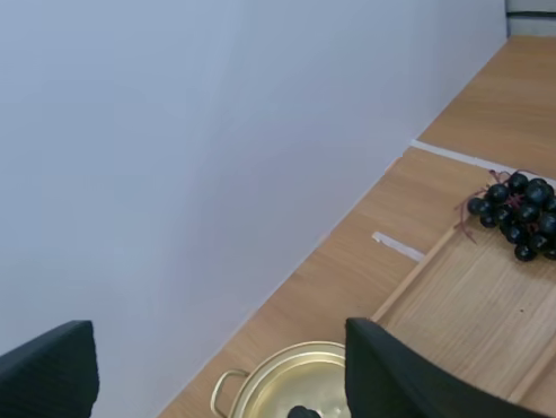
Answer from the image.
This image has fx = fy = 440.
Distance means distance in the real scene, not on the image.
The straight-line distance between the point at (502, 355) and the point at (148, 225) is 374 millimetres.
When the point at (148, 225) and the point at (16, 366) are compared by distance to the camera, the closer is the point at (16, 366).
Taking the point at (0, 241) as the reference, the point at (372, 7) is farther away by 171 millimetres.
The point at (426, 22) is more remote from the camera than the point at (502, 355) by 172 millimetres.
The depth of the point at (288, 120) is 508 millimetres.
Measured point to point, the point at (372, 7) and the point at (16, 366) are 544 millimetres apart.
